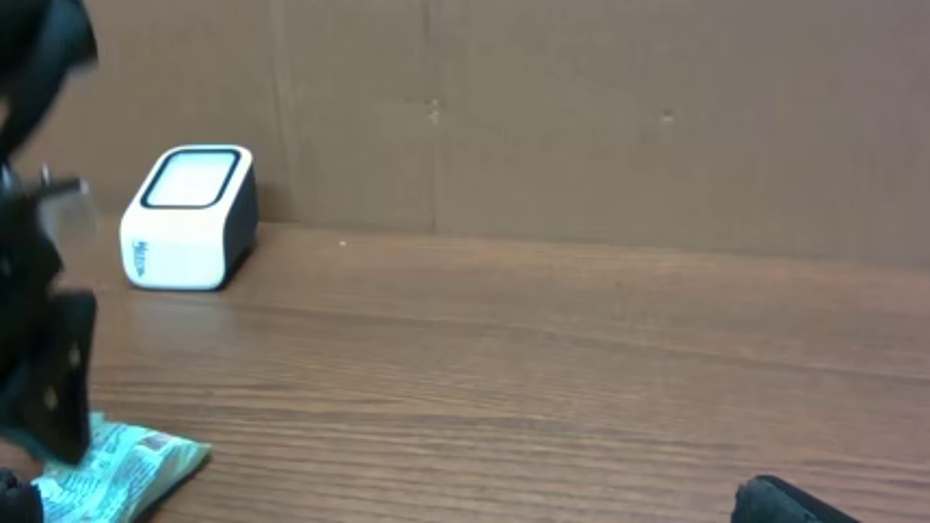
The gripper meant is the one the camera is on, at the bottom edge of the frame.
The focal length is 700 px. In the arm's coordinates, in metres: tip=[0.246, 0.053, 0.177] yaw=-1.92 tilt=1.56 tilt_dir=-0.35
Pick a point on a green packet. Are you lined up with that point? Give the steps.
Green packet: at (98, 493)
Going straight down, the gripper lands: below the image
Error right in the image ~ -0.150 m
Error up in the image ~ 0.177 m
Image right, in the arm's axes = (cos(yaw), sin(yaw)) = (cos(-1.92), sin(-1.92)) = (-0.342, -0.940)
Image up, in the arm's axes = (-sin(yaw), cos(yaw)) = (0.940, -0.342)
Move = error right * image right + error up * image up = -0.150 * (-0.342, -0.940) + 0.177 * (0.940, -0.342) = (0.218, 0.080) m
New position = tip + move = (0.246, 0.053) + (0.218, 0.080) = (0.464, 0.133) m
Length of the move = sqrt(0.218**2 + 0.080**2) = 0.232 m
Lined up (within 0.02 m)? 0.232 >= 0.02, so no
